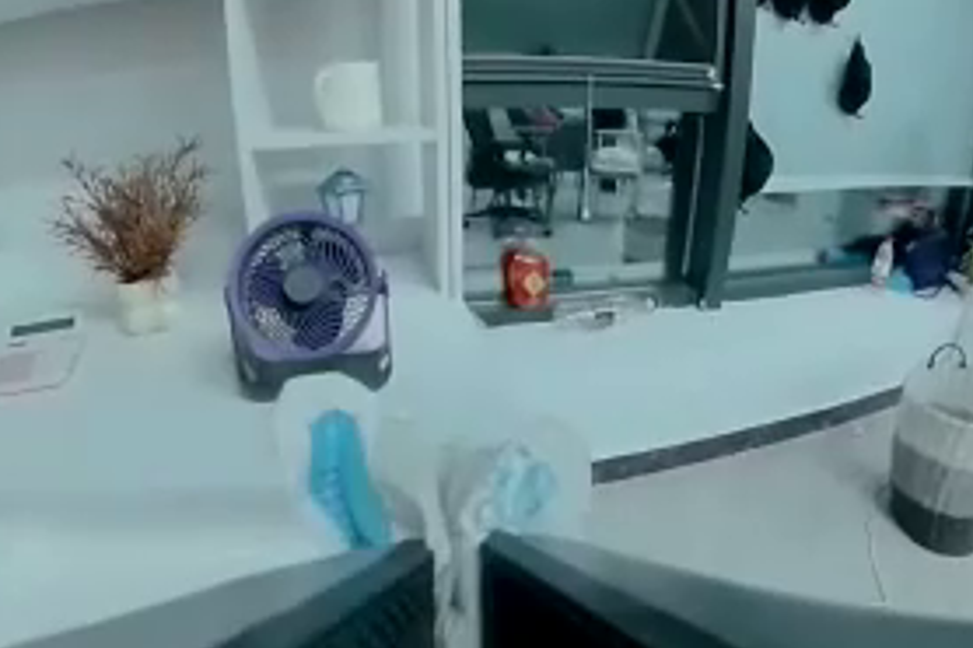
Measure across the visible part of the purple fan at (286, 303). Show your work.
Physical size ≈ 15.5 cm
Edges: (229, 309), (383, 294)
Size in pixels = sqrt((383 - 229)^2 + (309 - 294)^2) = 155 px
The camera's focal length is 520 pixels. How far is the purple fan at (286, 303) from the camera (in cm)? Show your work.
Distance from the camera = focal length * physical size / size in pixels = 520 * 15.5 / 155 = 52.0 cm
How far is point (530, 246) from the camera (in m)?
1.572
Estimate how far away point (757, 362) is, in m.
1.418
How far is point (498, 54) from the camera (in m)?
1.302
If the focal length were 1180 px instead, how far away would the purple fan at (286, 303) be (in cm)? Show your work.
Distance from the camera = focal length * physical size / size in pixels = 1180 * 15.5 / 155 = 118.0 cm
